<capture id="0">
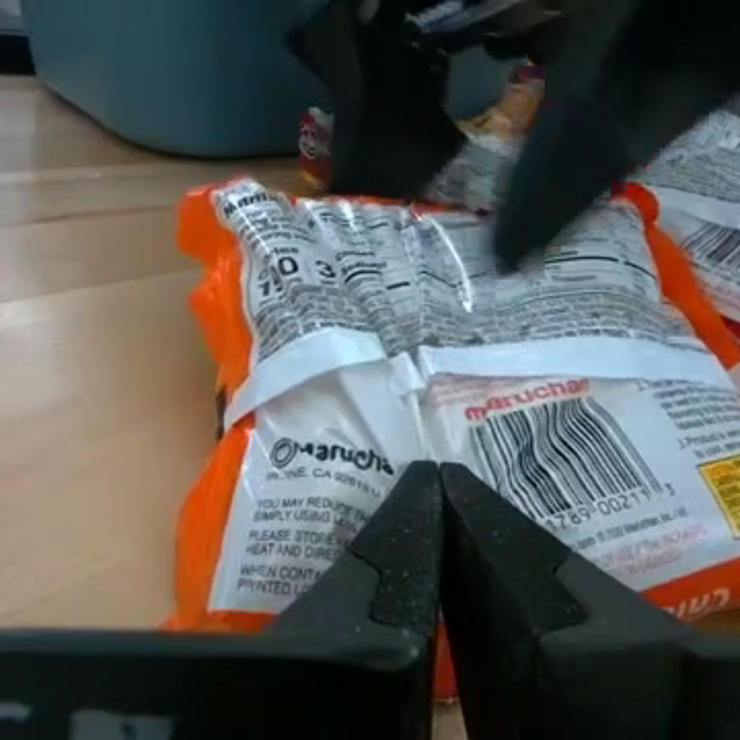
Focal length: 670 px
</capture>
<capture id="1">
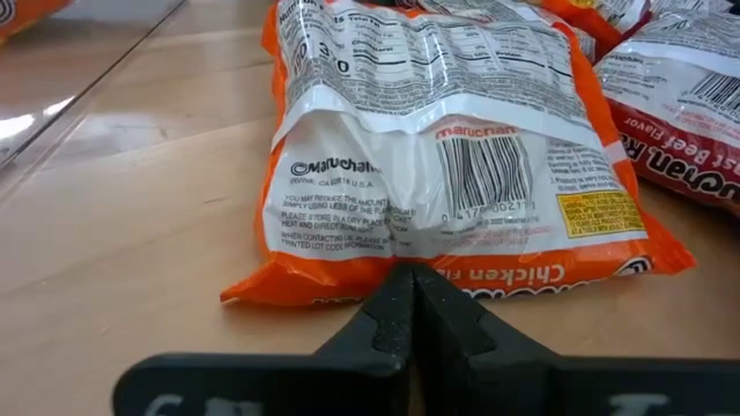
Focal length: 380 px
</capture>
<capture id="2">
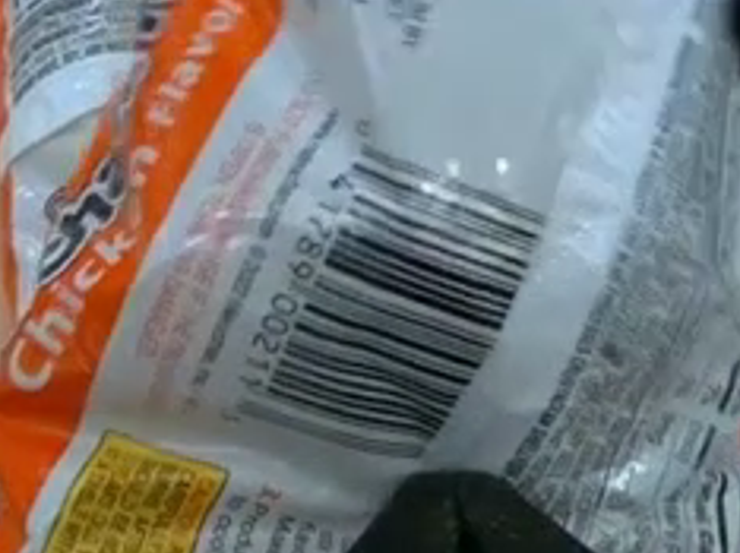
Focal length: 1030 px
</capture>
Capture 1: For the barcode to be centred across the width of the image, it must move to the left.
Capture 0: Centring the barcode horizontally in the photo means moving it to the left.
